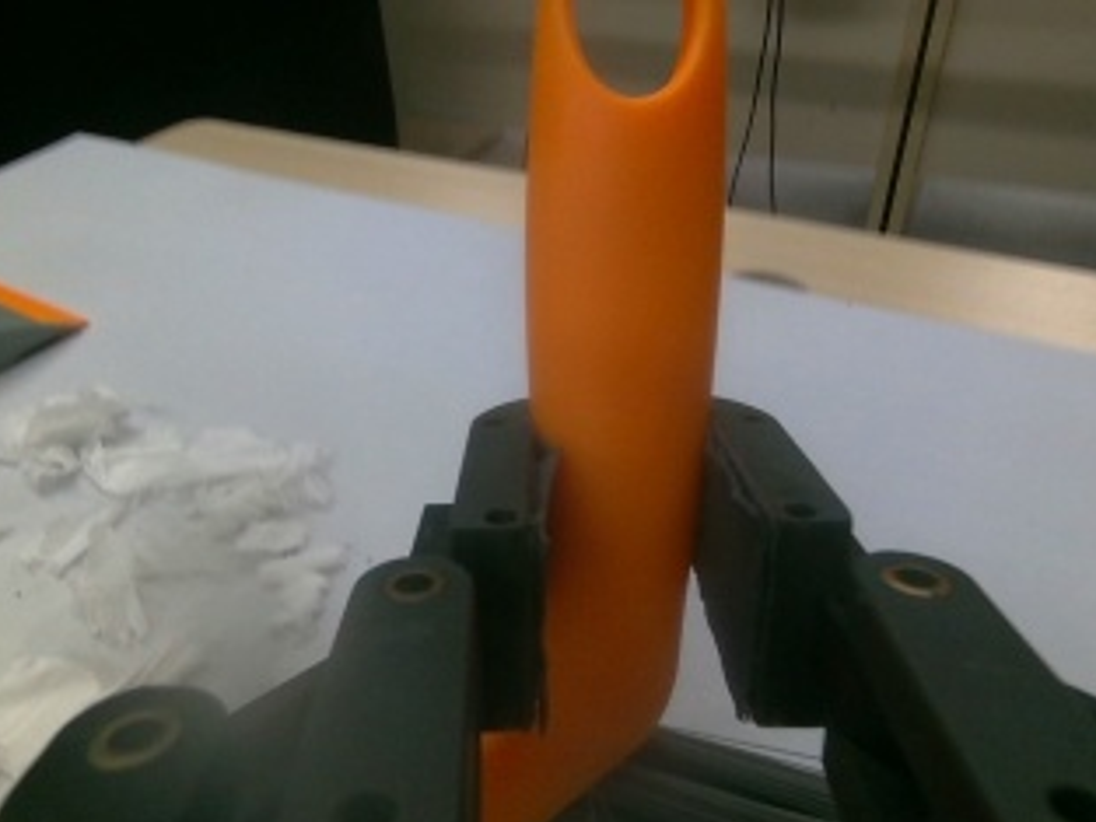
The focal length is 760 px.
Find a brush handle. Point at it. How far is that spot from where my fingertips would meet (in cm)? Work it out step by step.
Where the fingertips would meet: pixel (608, 462), depth ≈ 11.2 cm
Brush handle: pixel (625, 148), depth ≈ 7.7 cm
Ahead = object depth - fingertip depth = 7.7 - 11.2 = -3.5 cm
Right of the fingertips ≈ -0.1 cm
Down from the fingertips ≈ -3.4 cm
Total distance = √(ahead² + right² + down²) = √((-3.5)² + (-0.1)² + (-3.4)²) = 4.9 cm
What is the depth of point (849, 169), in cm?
136.9
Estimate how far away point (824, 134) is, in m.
1.344
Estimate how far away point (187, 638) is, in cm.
23.1
